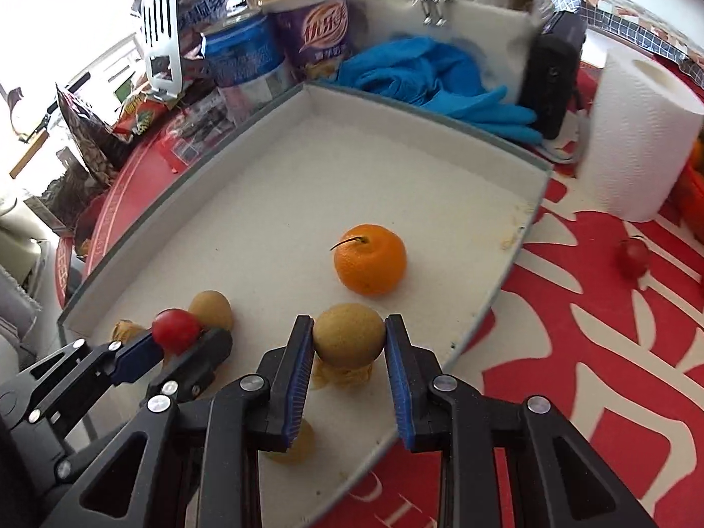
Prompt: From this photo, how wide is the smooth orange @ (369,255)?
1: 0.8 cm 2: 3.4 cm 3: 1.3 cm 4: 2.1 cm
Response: 2: 3.4 cm

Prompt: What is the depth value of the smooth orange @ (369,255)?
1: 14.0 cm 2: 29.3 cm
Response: 1: 14.0 cm

